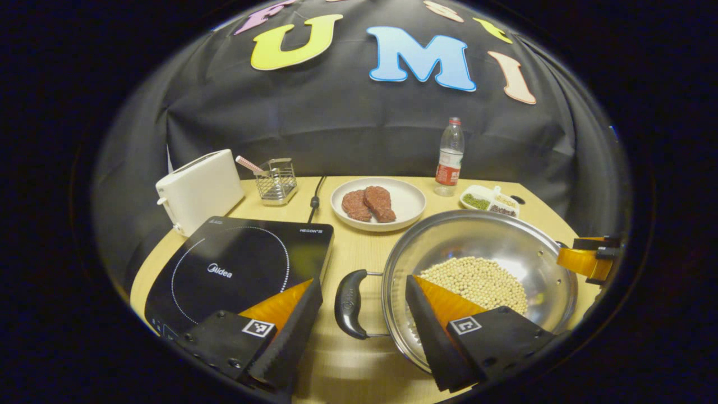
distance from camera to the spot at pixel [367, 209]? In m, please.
The camera is 0.382 m from the spot at pixel [367, 209].

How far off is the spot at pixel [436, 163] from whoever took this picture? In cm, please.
It's roughly 55.2 cm from the lens.

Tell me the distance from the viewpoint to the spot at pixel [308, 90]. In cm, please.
Roughly 43.1 cm from the viewpoint.

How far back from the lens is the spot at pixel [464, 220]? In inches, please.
9.6 in, roughly.

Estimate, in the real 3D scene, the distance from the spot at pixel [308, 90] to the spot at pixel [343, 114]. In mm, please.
~148 mm

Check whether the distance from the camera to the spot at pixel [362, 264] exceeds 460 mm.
No.

